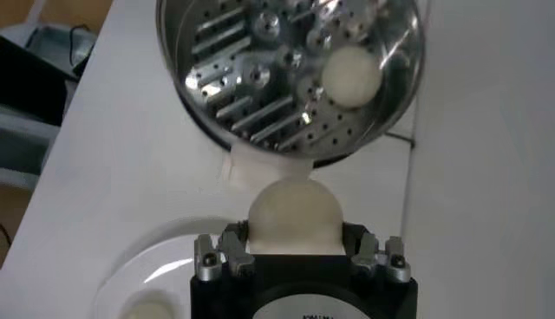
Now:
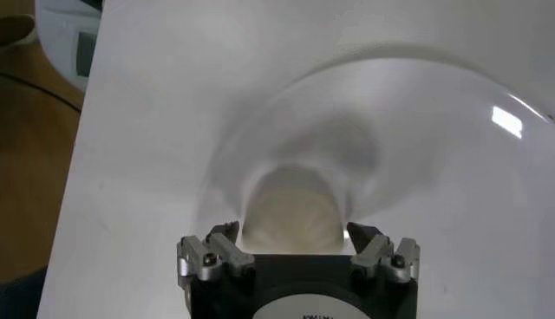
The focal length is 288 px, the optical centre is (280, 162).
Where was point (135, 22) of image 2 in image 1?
[55, 198]
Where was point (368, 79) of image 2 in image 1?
[192, 242]
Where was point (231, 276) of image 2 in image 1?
on the gripper
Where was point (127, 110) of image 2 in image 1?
[41, 255]
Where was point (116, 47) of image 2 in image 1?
[39, 213]
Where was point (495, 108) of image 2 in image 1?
hidden
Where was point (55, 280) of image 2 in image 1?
out of view
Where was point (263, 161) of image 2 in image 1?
[129, 289]
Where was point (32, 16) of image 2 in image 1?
out of view
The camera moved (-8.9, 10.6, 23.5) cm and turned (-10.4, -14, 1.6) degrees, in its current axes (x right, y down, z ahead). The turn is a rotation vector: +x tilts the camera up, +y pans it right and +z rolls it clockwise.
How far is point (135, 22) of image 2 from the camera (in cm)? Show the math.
Match in image 1: (55, 198)
Lens distortion: small
Corrected for the turn = (55, 198) rotated by (10.4, 14, -1.6) degrees = (153, 148)
Disparity in y = 148 - 22 = 126 px
Pixels from centre = 148 - 162 = -14 px
Depth = (focal length * move down - pixels from centre * move ahead) / disparity = (288 * 10.6 - (-14) * 23.5) / 126 = (3052.8 - (-329)) / 126 = 3381.8 / 126 = 26.8 cm
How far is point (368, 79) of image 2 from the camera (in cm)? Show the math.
Match in image 1: (192, 242)
Lens distortion: small
Corrected for the turn = (192, 242) rotated by (10.4, 14, -1.6) degrees = (268, 187)
Disparity in y = 187 - 79 = 108 px
Pixels from centre = 187 - 162 = 25 px
Depth = (focal length * move down - pixels from centre * move ahead) / disparity = (288 * 10.6 - 25 * 23.5) / 108 = (3052.8 - 587.5) / 108 = 2465.3 / 108 = 22.8 cm
